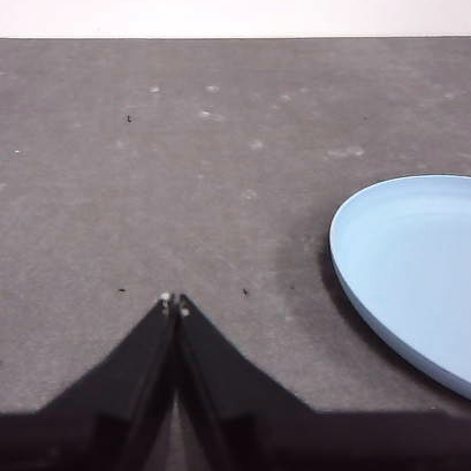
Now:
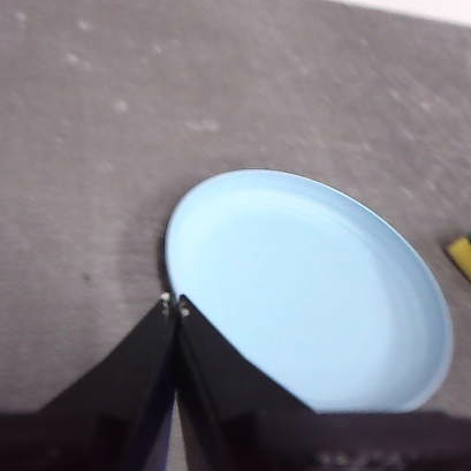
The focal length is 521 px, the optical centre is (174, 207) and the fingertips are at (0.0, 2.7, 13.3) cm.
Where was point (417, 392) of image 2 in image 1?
out of view
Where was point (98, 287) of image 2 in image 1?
[259, 300]
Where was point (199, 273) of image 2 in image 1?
[374, 282]
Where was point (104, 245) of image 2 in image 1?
[259, 262]
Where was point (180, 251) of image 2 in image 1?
[347, 260]
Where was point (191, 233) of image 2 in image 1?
[356, 243]
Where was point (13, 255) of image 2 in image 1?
[168, 274]
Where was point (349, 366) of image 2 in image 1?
out of view
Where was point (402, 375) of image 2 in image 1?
out of view
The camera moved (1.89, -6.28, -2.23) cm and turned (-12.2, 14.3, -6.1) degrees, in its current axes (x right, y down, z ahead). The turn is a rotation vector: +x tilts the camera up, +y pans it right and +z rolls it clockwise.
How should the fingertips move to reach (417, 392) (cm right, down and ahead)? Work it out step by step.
Match in image 1: out of view, so can't triangulate
Depth by eye ≈ 32.1 cm
Right of the camera ≈ 14.8 cm
Down from the camera ≈ 11.3 cm
Offset = (right, down, depth) - fingertips = (14.8, 11.3, 32.1) - (0.0, 2.7, 13.3) = (14.8, 8.6, 18.8) cm
Between the fingers? no
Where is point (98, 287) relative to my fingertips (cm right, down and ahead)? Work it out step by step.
Match in image 1: (259, 300)
Lens distortion: small
Corrected for the turn = (259, 300) rotated by (12.2, -14.3, 6.1) degrees = (123, 189)
Disparity in y = 189 - 287 = -98 px
Pixels from centre = 189 - 207 = -18 px
Depth = (focal length · move down - pixels from centre · move ahead) / disparity = (521 · (-6.28) - (-18) · (-2.23)) / (-98) = (-3271.88 - 40.14) / (-98) = -3312.02 / (-98) = 33.8 cm
Right of the camera = (x - centre x) · depth / focal length = (98 - 174) · 33.8 / 521 = -4.9 cm
Down from the camera = (y - centre y) · depth / focal length = (287 - 207) · 33.8 / 521 = 5.2 cm
Offset = (right, down, depth) - fingertips = (-4.9, 5.2, 33.8) - (0.0, 2.7, 13.3) = (-4.9, 2.5, 20.5) cm
Between the fingers? no
